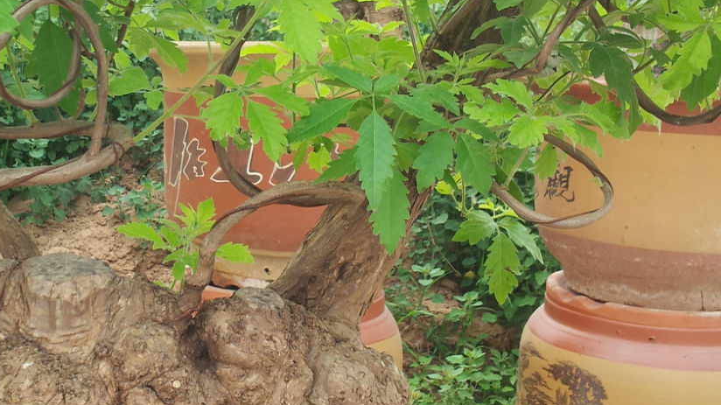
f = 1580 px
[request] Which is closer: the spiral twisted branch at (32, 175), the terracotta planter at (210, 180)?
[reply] the spiral twisted branch
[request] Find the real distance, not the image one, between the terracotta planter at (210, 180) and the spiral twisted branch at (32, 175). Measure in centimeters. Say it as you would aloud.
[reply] seventy-seven centimetres
